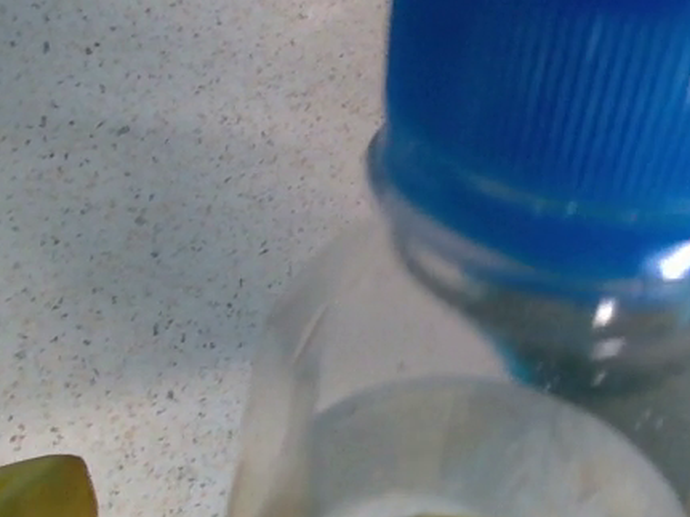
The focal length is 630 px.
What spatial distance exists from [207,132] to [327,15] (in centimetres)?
16.6

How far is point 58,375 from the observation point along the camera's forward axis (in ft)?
0.85

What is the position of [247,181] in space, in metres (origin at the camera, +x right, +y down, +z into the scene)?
(-0.056, -0.044, 0.363)

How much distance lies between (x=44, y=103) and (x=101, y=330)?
3.99 inches

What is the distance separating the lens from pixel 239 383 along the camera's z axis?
13.13 inches

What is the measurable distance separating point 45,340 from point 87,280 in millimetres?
31

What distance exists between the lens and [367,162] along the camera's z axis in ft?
1.50

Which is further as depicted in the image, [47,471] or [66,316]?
[66,316]

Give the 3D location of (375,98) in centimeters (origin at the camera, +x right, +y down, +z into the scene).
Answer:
(2.4, -12.6, 49.0)

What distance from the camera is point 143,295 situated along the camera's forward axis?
0.976 ft

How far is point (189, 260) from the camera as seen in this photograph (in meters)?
0.32

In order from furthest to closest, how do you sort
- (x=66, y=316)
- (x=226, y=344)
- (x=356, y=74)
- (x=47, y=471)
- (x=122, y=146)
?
(x=356, y=74), (x=226, y=344), (x=122, y=146), (x=66, y=316), (x=47, y=471)

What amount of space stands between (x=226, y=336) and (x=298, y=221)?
3.73 inches

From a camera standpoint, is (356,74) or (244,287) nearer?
(244,287)

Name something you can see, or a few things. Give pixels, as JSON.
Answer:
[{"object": "blue cap", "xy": [605, 74]}]

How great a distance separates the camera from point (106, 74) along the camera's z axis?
30.2 centimetres

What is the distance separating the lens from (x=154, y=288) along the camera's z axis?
0.30 metres

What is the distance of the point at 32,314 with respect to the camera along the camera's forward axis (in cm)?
25.6
